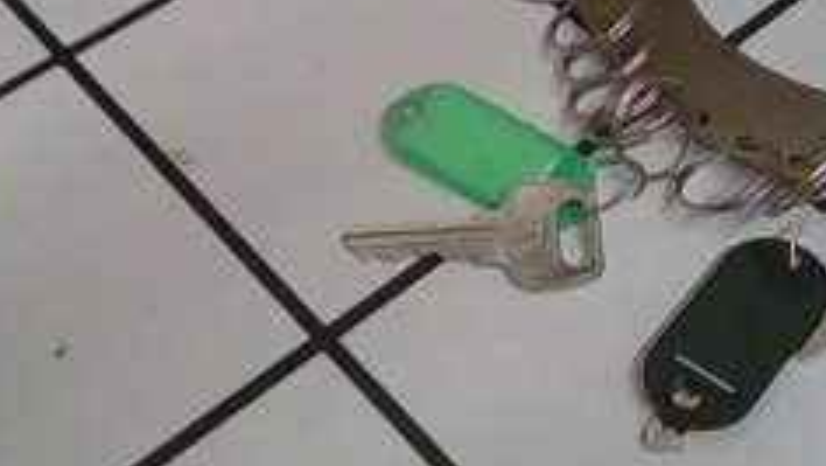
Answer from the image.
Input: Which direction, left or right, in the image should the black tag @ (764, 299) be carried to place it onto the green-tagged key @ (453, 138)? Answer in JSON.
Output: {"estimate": "left"}
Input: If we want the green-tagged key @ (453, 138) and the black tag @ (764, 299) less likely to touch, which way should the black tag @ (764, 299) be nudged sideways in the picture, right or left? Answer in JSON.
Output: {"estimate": "right"}
